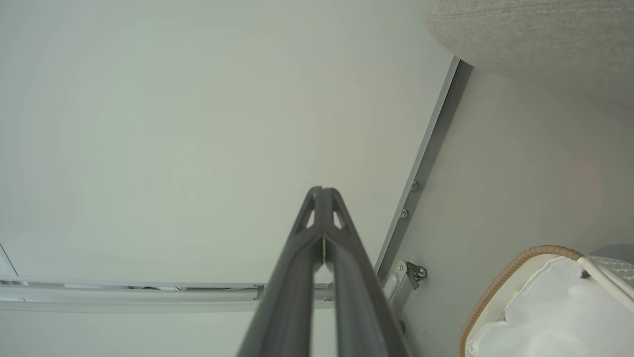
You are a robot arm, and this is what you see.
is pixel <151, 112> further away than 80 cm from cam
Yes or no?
No.
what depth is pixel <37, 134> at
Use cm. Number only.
56.4
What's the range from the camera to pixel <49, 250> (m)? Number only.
0.721
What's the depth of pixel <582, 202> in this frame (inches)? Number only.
15.8
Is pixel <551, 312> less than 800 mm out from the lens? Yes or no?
Yes.
